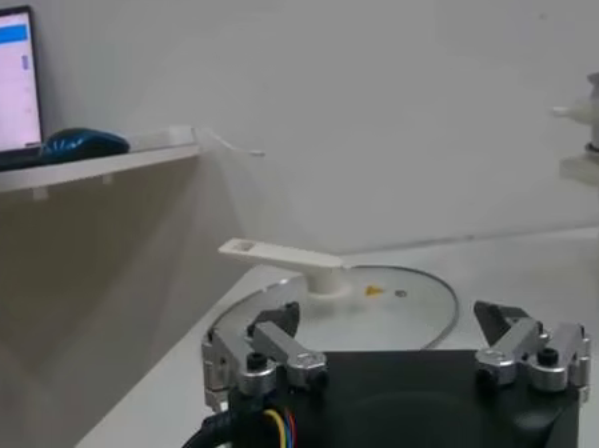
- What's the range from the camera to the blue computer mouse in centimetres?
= 48.7
